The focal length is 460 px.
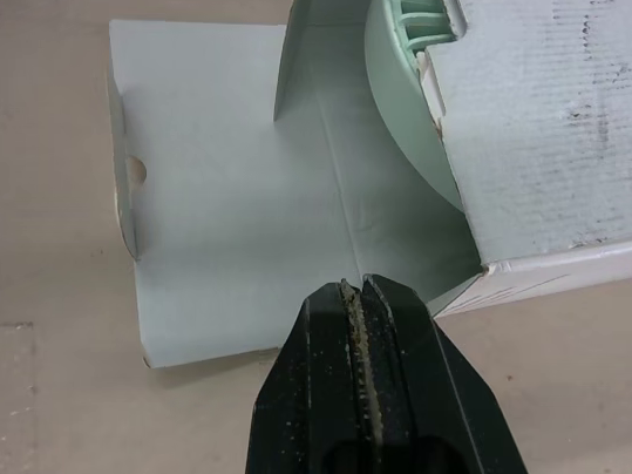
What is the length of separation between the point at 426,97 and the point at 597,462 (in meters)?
0.156

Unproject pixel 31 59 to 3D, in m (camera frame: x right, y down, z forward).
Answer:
(-0.116, -0.073, 0.188)

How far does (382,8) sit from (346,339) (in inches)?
3.86

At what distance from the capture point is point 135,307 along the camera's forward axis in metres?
0.162

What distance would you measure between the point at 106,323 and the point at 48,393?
0.028 m

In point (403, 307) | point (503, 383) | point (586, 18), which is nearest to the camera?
point (403, 307)

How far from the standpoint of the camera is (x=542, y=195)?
108 mm

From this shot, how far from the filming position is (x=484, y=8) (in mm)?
126

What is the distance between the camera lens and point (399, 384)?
6.3 centimetres

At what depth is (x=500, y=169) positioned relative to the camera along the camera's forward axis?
10.9 centimetres

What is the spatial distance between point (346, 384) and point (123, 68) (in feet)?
0.590

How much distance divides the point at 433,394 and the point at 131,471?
0.126 metres

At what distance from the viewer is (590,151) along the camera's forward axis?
115mm

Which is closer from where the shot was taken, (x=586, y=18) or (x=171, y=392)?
(x=586, y=18)

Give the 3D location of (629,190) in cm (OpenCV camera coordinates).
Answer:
(7.8, -1.1, 11.3)

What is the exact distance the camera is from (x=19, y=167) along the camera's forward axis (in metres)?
0.173

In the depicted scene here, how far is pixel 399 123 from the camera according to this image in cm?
13.1

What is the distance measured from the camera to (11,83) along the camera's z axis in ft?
0.601

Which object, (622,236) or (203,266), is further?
(203,266)

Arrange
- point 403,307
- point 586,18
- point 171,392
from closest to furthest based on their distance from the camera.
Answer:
point 403,307
point 586,18
point 171,392

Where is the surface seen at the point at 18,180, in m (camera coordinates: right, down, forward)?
(-0.111, -0.021, 0.171)

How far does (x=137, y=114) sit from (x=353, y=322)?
0.494ft

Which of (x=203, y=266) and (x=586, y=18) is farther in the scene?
(x=203, y=266)
